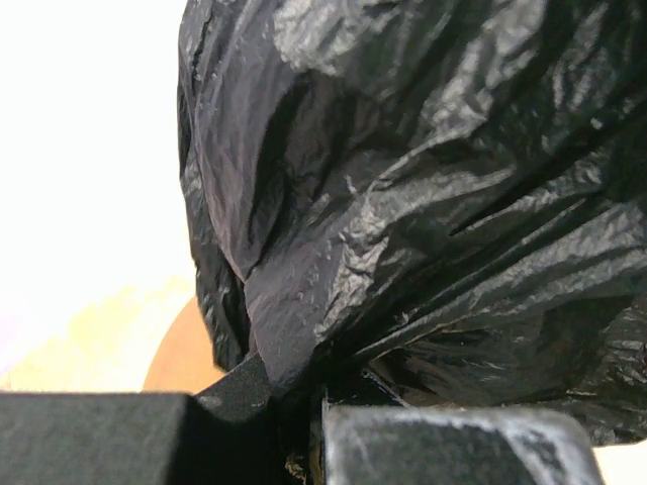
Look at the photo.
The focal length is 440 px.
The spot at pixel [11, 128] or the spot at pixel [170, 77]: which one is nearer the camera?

spot at pixel [11, 128]

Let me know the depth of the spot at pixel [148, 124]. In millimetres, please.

604

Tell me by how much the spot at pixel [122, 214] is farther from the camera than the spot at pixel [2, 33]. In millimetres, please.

204

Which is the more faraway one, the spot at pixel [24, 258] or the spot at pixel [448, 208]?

spot at pixel [24, 258]

